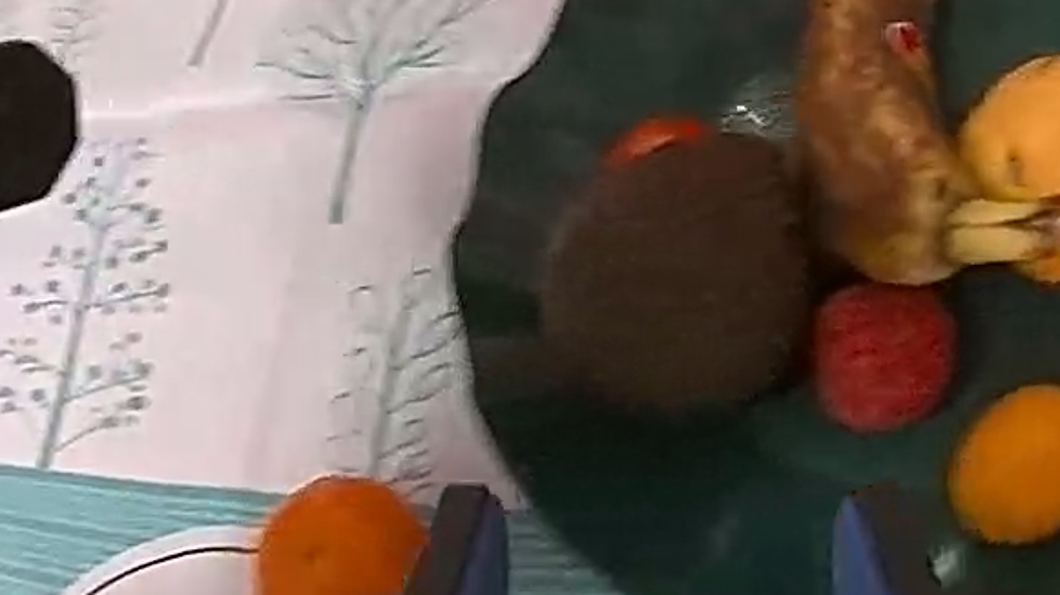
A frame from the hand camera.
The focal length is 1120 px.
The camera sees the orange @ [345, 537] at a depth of 247 mm.
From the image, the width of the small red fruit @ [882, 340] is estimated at 31 mm.
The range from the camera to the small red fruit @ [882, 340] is 239 mm.
